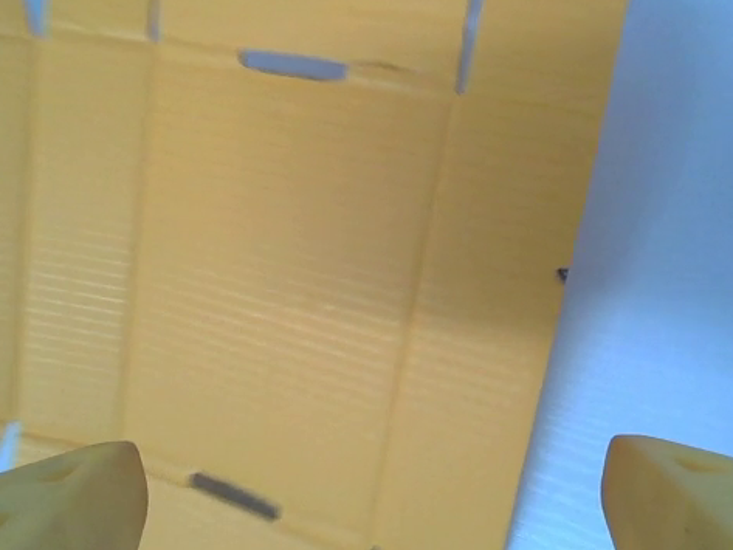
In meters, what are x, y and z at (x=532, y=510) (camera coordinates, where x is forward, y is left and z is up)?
(0.175, -0.047, -0.067)

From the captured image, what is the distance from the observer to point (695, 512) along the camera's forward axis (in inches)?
2.84

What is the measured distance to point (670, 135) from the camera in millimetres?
170

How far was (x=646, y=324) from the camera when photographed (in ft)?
0.549

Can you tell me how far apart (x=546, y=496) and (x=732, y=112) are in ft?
0.390

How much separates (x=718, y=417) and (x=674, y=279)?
3.7 cm

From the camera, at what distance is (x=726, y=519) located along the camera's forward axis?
67mm

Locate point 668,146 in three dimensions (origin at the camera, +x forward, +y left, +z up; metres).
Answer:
(0.170, -0.086, 0.037)

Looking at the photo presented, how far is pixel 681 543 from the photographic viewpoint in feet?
0.248

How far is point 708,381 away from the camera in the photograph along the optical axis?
0.159 m

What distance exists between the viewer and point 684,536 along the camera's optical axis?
7.5cm

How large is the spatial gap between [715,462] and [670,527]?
1.1 centimetres

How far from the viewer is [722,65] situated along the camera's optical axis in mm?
166

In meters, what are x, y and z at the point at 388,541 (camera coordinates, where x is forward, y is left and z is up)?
(0.190, -0.007, -0.082)

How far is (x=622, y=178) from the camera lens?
175 millimetres

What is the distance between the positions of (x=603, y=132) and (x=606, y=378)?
0.072 m

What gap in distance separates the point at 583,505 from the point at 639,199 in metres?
0.087

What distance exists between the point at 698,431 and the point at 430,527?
0.080 metres
